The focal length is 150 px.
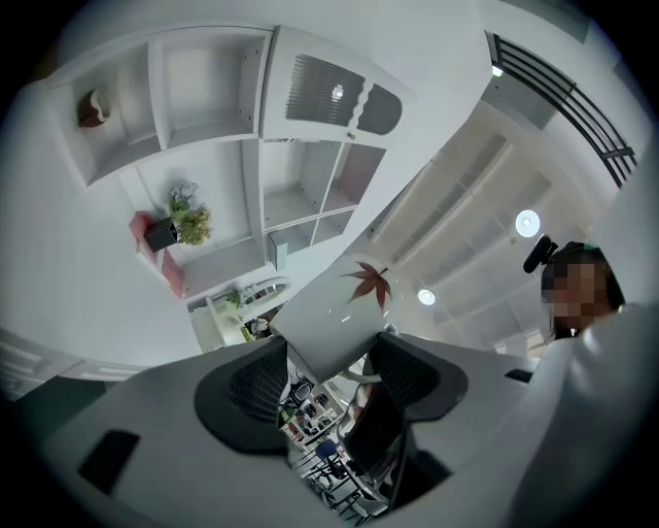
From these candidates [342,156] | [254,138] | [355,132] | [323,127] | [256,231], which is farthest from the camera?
[342,156]

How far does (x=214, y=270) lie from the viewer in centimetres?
79.7

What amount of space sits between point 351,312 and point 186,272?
1077mm

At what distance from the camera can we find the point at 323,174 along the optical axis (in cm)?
68.7

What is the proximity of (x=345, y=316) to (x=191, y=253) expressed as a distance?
1.063m

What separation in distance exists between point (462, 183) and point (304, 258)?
4827 millimetres

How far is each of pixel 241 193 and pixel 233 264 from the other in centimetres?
42.2

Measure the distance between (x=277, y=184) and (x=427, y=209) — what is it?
17.119ft

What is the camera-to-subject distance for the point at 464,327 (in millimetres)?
4580

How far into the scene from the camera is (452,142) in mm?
2973

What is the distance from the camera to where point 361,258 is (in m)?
0.105

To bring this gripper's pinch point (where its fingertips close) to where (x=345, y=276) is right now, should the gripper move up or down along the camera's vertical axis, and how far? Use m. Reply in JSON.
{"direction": "up", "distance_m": 0.044}

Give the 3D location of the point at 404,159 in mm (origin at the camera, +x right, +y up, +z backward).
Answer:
(722, 1011, -1278)

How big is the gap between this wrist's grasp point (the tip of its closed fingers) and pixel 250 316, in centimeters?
260.4

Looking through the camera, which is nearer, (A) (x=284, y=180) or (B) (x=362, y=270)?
(B) (x=362, y=270)

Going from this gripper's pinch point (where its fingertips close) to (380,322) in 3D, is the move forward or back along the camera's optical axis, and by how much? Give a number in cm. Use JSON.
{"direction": "back", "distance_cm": 2.2}

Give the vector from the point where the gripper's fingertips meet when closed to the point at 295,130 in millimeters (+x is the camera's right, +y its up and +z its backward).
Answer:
(-116, 456, -274)

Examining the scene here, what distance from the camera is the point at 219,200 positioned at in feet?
2.132

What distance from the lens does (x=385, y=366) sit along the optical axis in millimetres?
80

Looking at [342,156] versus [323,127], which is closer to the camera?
[323,127]

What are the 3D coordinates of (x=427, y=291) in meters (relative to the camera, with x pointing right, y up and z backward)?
(2.885, -0.862, -4.135)

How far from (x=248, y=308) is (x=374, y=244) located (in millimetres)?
5982

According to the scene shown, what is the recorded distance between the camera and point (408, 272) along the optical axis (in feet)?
19.712

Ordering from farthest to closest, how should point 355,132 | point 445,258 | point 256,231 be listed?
point 445,258 → point 256,231 → point 355,132

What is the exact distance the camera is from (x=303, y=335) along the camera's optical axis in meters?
0.081

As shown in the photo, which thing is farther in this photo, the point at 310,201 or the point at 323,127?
the point at 310,201

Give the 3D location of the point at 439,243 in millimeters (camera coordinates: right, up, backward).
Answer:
(3666, 622, -4611)
